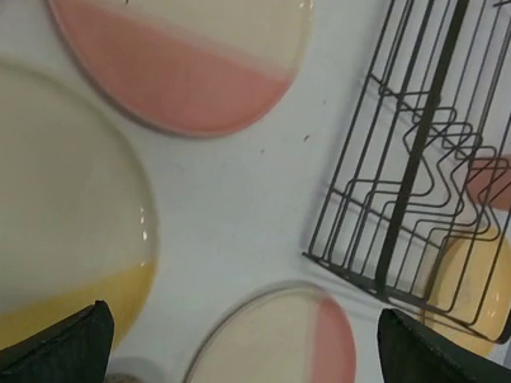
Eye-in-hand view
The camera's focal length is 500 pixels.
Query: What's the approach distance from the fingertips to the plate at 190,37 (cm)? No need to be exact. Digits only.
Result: 25
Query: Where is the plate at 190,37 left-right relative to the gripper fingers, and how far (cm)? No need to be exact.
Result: left by 5
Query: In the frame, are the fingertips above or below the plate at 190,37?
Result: below
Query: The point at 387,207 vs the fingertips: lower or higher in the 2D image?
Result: higher
